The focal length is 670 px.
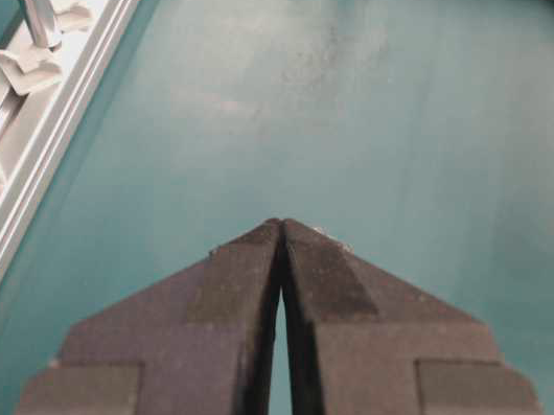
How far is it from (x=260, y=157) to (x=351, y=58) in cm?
7.0

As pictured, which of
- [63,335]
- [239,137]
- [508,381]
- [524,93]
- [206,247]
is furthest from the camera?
[524,93]

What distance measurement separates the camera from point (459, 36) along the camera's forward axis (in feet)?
1.06

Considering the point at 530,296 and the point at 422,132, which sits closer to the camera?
the point at 530,296

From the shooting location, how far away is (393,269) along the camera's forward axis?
26.2 cm

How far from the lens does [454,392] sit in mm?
72

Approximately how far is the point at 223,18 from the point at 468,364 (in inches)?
10.51

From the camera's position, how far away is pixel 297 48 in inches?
12.22

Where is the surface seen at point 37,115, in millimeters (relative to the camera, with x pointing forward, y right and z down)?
(247, -90, -35)

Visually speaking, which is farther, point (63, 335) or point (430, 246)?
point (430, 246)

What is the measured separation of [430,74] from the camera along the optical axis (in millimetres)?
309

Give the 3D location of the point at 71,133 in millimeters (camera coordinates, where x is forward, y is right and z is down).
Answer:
(273, -85, -31)

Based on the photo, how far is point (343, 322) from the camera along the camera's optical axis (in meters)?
0.08

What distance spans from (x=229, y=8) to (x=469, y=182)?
0.14m

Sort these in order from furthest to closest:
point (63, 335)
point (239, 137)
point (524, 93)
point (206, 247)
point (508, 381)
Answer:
1. point (524, 93)
2. point (239, 137)
3. point (206, 247)
4. point (63, 335)
5. point (508, 381)

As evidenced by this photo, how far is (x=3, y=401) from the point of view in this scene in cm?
22.6

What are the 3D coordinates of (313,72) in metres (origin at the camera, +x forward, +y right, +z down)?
(0.304, 0.016, -0.062)

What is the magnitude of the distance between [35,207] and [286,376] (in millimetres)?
117

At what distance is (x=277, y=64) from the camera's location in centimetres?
30.5

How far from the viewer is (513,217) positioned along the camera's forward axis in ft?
0.91

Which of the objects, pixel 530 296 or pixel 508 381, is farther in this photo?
pixel 530 296

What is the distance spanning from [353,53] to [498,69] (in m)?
0.07

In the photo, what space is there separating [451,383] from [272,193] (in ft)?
0.66
